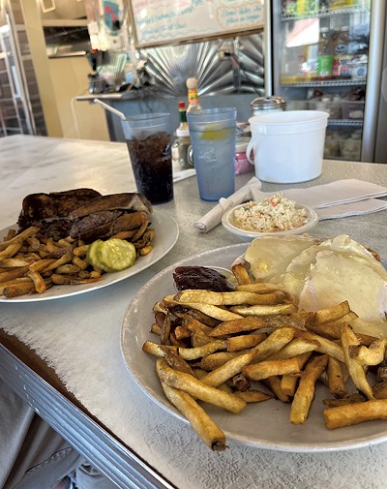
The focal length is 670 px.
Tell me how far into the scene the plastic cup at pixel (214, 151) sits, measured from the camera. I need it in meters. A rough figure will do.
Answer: 1.00 m.
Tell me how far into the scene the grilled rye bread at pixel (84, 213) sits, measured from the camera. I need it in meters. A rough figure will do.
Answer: 0.85 m.
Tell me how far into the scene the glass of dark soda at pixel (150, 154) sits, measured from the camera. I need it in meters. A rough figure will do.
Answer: 1.01 m.
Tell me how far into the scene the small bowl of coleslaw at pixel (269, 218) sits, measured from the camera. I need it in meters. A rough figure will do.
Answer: 0.85 m.
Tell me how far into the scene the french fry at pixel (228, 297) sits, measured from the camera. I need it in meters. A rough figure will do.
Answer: 0.64 m.
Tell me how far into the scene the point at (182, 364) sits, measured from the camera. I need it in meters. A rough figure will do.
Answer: 0.59 m.
